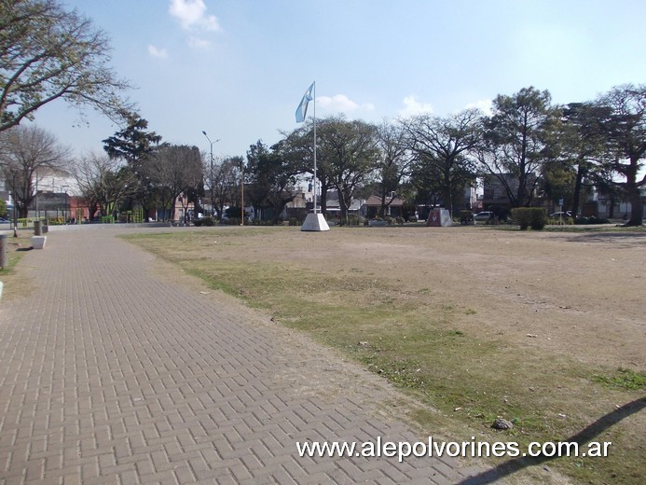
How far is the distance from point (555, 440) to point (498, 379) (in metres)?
1.37

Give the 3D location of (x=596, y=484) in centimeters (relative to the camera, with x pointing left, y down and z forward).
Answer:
(-178, 158, 324)

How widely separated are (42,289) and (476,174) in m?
57.9

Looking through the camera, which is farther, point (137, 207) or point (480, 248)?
point (137, 207)

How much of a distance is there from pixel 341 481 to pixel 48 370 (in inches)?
165

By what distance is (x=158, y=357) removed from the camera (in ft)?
20.7

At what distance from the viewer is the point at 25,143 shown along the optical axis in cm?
5034

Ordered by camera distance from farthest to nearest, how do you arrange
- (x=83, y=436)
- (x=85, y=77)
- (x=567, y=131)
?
(x=567, y=131)
(x=85, y=77)
(x=83, y=436)

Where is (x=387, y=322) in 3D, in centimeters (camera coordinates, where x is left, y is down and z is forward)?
(-104, 129, 802)

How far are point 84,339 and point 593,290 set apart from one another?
32.7 ft

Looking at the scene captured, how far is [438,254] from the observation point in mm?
20188

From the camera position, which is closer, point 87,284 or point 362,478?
point 362,478

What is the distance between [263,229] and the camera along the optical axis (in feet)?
154

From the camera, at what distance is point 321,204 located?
72.2 metres

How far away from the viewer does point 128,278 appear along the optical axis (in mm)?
13844

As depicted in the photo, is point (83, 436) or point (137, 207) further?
point (137, 207)

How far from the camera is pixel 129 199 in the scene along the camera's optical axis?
73.3 metres

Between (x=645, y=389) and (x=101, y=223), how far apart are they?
6071 centimetres

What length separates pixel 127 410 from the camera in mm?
4625

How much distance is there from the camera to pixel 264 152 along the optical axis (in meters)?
73.4

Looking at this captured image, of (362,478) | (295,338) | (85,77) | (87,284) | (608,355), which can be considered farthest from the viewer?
(85,77)

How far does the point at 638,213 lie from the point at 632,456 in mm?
54697

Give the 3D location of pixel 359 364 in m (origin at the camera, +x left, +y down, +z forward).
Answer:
(-0.43, 1.45, 5.93)
